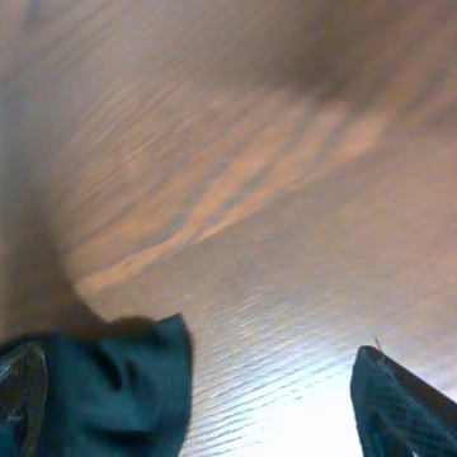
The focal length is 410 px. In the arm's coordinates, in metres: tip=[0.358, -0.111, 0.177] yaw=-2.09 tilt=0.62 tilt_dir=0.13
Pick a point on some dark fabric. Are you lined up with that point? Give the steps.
Dark fabric: pixel (119, 376)
Where the gripper would land, going straight down: (315, 295)
Offset right in the picture ≈ -0.144 m
Offset up in the picture ≈ -0.068 m
Picture right, in the arm's axes = (cos(yaw), sin(yaw)) = (cos(-2.09), sin(-2.09)) = (-0.496, -0.868)
Picture up, in the arm's axes = (-sin(yaw), cos(yaw)) = (0.868, -0.496)
Move = offset right × picture right + offset up × picture up = -0.144 × (-0.496, -0.868) + (-0.068) × (0.868, -0.496) = (0.012, 0.159) m
New position = tip + move = (0.358, -0.111) + (0.012, 0.159) = (0.370, 0.048) m
Distance to move = √(0.012² + 0.159²) = 0.159 m
Lined up (within 0.02 m)? 0.159 ≥ 0.02, so no
